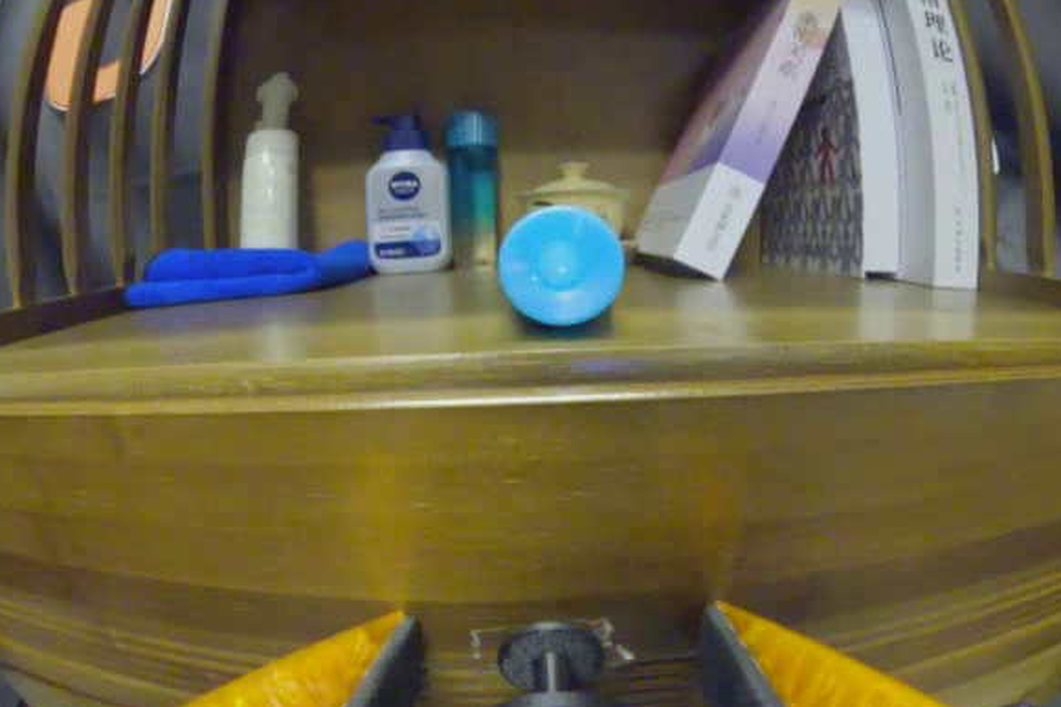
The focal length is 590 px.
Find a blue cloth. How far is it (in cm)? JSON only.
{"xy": [226, 272], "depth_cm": 29.6}
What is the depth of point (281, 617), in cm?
13.0
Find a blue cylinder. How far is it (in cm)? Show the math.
Pixel: (562, 254)
Endpoints: (498, 266), (623, 266)
Apparent span = 623 − 498 = 125 px
Actual span ≈ 3.1 cm
Depth = focal length × actual span / apparent span = 590 × 3.1 / 125 = 14.6 cm
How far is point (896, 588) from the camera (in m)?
0.137
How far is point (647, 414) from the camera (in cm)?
11.6
